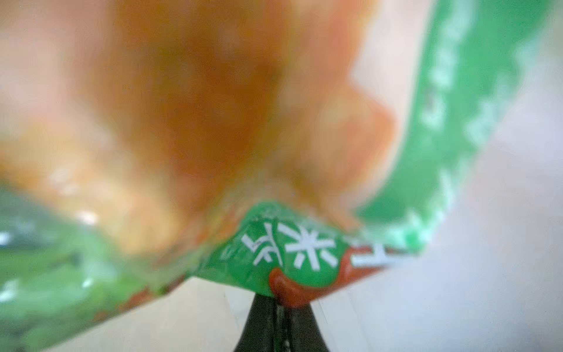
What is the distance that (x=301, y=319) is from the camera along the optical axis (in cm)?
6.7

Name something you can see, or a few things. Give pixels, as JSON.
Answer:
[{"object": "green packet", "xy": [292, 259]}]

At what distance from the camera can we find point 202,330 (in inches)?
5.53

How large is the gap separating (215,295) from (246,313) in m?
0.025

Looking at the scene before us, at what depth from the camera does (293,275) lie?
66 mm

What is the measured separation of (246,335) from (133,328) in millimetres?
153

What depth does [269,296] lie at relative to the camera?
0.234 ft

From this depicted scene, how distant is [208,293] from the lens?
140 mm

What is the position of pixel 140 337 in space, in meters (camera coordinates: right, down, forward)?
(-0.107, 0.118, 0.152)

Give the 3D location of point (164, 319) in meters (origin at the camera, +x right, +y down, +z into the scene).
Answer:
(-0.086, 0.102, 0.148)

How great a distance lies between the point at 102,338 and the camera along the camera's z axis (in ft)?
0.523

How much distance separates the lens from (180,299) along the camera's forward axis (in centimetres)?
14.5

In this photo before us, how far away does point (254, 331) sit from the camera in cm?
6.2
